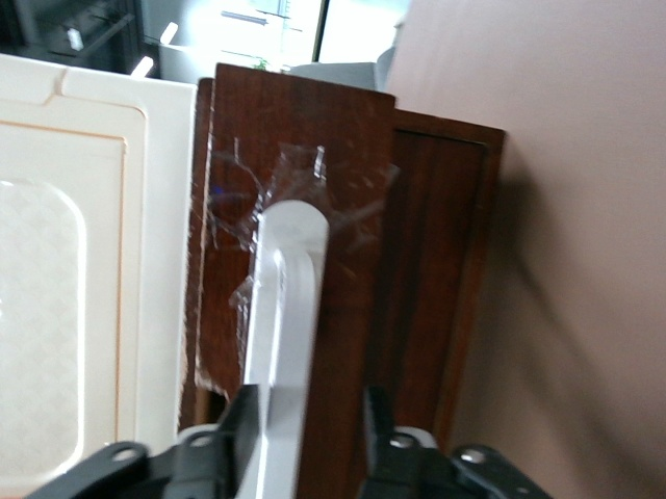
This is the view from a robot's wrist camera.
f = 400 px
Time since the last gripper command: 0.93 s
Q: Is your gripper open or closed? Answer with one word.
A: Open
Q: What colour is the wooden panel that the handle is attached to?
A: The wooden panel is dark reddish brown.
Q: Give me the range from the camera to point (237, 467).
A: 122 millimetres.
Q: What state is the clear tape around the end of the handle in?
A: Wrinkled and stuck down
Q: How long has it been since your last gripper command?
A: 0.93 s
